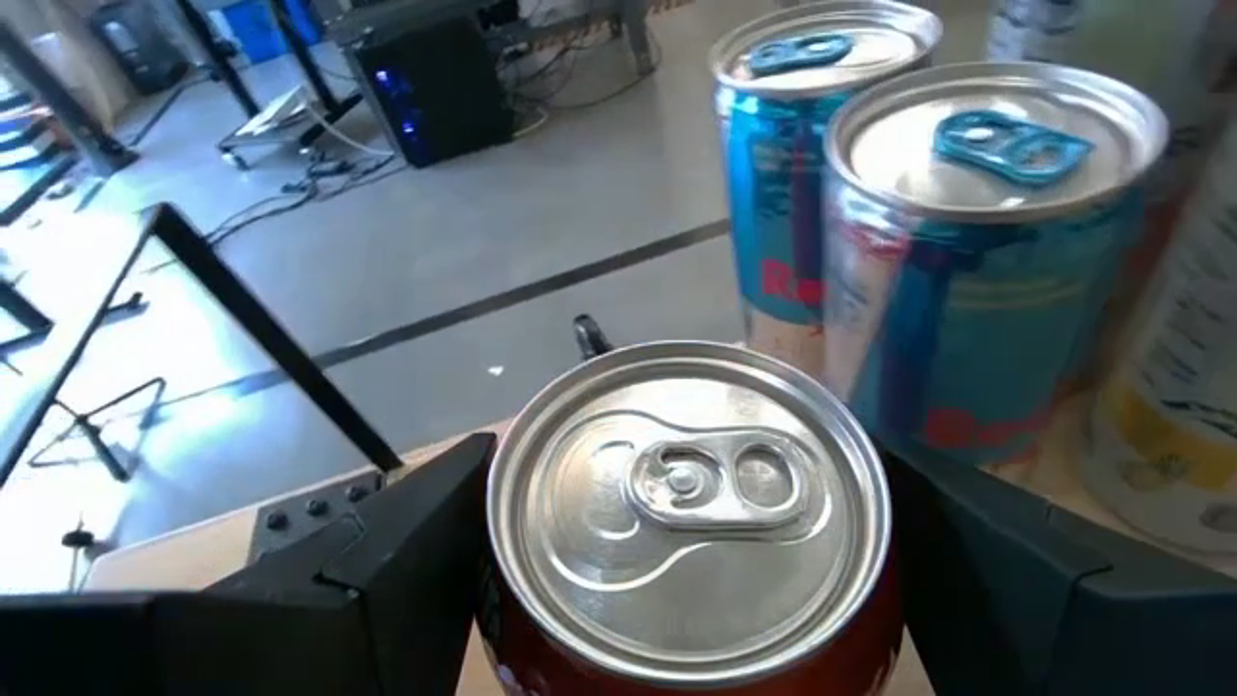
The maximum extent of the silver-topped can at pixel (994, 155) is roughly 8.1 cm.
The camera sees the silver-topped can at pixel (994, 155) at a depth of 10.5 cm.
